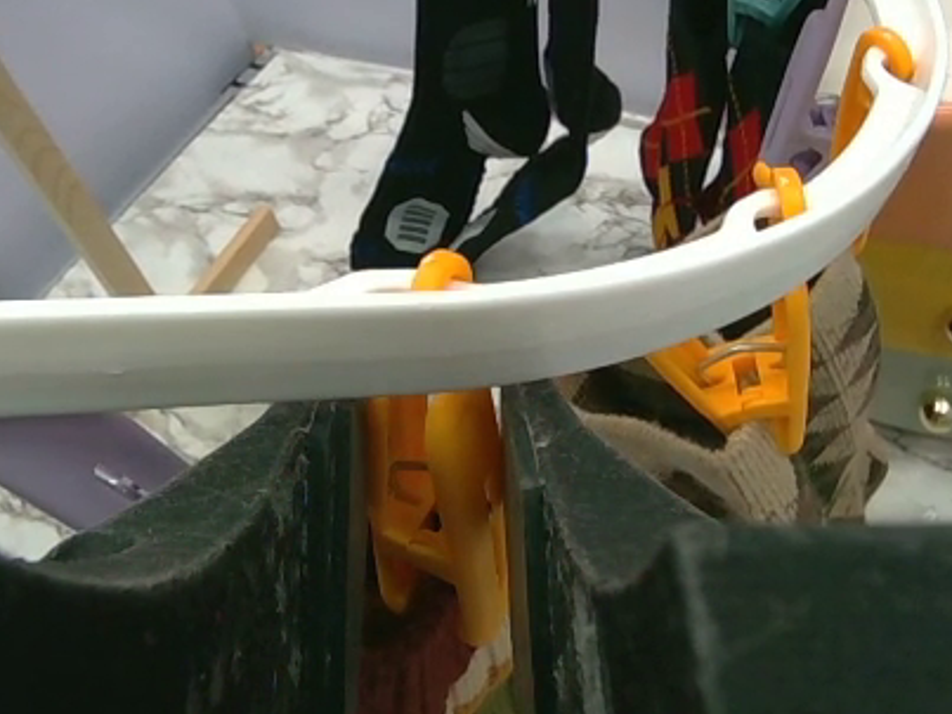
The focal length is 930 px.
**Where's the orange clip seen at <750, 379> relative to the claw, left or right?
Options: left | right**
right

